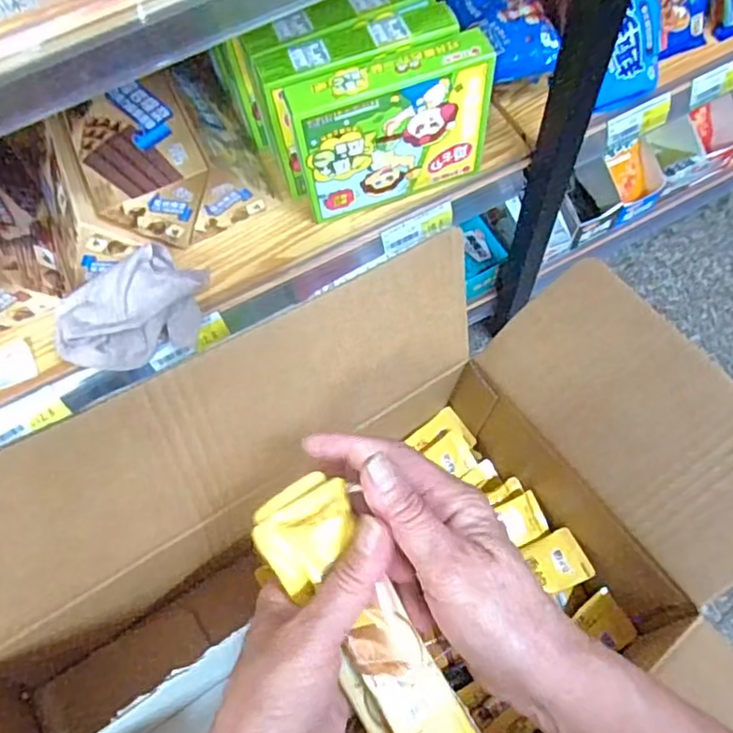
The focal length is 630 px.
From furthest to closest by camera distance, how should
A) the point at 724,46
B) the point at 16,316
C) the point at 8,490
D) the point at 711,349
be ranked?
the point at 711,349, the point at 724,46, the point at 16,316, the point at 8,490

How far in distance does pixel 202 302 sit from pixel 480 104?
0.309m

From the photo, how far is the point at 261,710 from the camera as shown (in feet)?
0.799

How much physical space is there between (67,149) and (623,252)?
83.5cm

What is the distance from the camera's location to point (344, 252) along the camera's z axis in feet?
2.045

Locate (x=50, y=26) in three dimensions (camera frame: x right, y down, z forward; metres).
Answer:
(-0.165, -0.178, 0.328)

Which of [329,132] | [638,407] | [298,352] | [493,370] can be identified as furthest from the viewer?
[329,132]

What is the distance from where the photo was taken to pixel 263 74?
20.39 inches

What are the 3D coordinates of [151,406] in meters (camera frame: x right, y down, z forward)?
(-0.101, 0.019, 0.297)

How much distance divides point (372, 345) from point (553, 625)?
0.182 meters

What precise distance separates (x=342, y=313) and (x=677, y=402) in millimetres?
207

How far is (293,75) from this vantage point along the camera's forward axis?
51.6cm

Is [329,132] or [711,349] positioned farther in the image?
[711,349]

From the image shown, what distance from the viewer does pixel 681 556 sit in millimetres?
373

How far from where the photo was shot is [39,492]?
281 millimetres

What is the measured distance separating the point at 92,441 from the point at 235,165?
0.382m

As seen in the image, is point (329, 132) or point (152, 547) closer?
point (152, 547)

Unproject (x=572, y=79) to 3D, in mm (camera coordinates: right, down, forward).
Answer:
(176, -245, 537)

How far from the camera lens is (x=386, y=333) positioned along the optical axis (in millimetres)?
378

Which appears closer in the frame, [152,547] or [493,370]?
[152,547]

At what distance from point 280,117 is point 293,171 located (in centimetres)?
6.6

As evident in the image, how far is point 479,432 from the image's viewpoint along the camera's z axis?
0.482 m

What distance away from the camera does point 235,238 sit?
621mm
